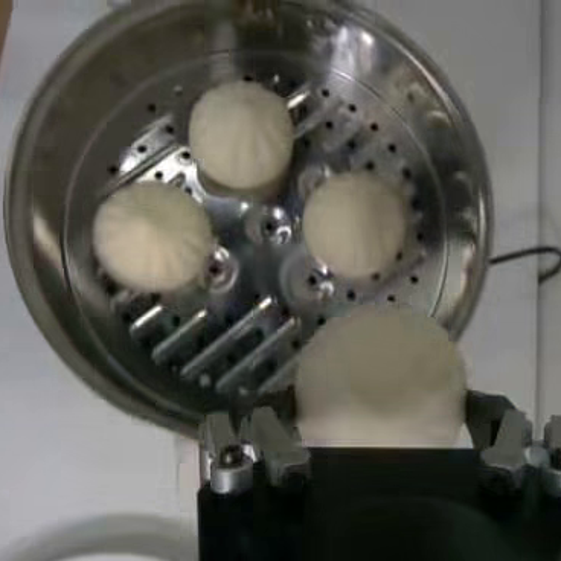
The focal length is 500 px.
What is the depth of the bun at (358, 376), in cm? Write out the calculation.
True size ≈ 7.8 cm
Edges: (296, 376), (465, 376)
Size in the image = 465 - 296 = 169 px
Depth = focal length · true size / size in the image = 500 · 7.8 / 169 = 23.1 cm
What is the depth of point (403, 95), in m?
0.384
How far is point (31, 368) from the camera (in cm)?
46.5
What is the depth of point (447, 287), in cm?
37.2
